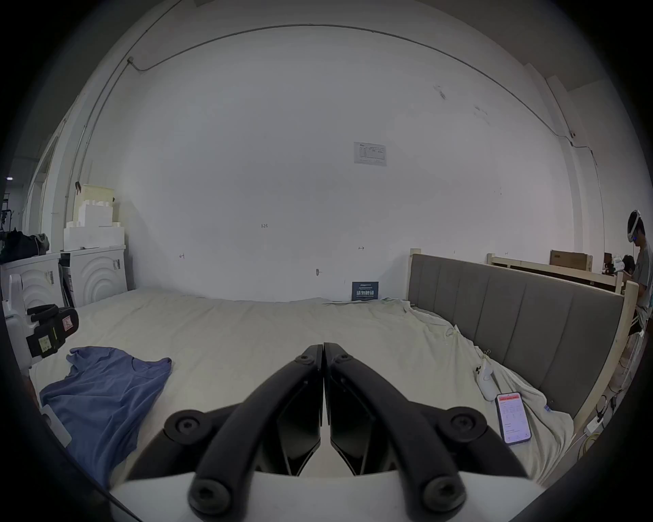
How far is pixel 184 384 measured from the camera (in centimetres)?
34.5

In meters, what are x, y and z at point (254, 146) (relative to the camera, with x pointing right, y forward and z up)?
(-0.483, 1.083, 0.763)

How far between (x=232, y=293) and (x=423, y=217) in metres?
1.386

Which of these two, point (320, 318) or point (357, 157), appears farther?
point (357, 157)

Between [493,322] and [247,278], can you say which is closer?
[493,322]

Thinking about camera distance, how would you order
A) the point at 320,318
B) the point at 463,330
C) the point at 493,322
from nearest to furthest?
the point at 493,322 → the point at 463,330 → the point at 320,318

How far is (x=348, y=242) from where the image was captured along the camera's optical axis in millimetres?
1190

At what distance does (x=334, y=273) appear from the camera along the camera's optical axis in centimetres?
120.3

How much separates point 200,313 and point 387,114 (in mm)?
1738

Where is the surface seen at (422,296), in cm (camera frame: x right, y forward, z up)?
(50.9, 94.1, -18.4)

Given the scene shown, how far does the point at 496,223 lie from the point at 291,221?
5.585ft

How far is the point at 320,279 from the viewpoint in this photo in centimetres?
120.1

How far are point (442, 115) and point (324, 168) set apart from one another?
3.820 feet

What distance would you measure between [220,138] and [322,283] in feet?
4.105

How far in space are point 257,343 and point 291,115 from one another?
1369 mm

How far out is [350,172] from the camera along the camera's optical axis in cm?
114.2

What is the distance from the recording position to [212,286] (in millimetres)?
1158

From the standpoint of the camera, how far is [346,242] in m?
1.189

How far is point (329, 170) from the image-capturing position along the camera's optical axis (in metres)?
1.133

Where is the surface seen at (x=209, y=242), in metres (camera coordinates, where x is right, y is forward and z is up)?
(-0.779, 1.131, 0.129)

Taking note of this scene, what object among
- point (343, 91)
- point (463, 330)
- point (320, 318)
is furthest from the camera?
point (343, 91)

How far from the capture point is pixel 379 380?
0.067m
